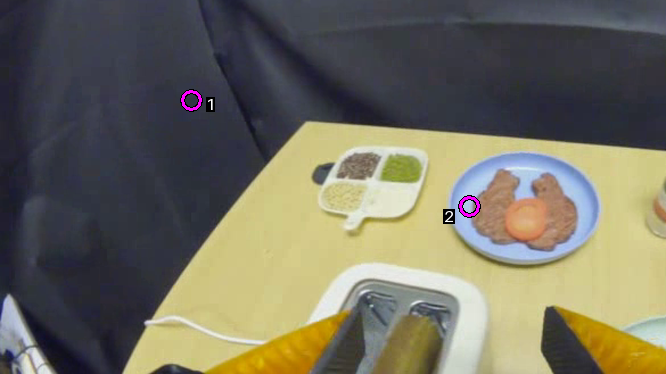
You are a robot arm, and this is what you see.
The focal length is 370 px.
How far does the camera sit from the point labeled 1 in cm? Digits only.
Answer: 80.0
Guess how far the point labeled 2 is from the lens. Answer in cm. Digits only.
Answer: 46.9
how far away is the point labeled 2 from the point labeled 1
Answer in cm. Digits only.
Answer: 67.1
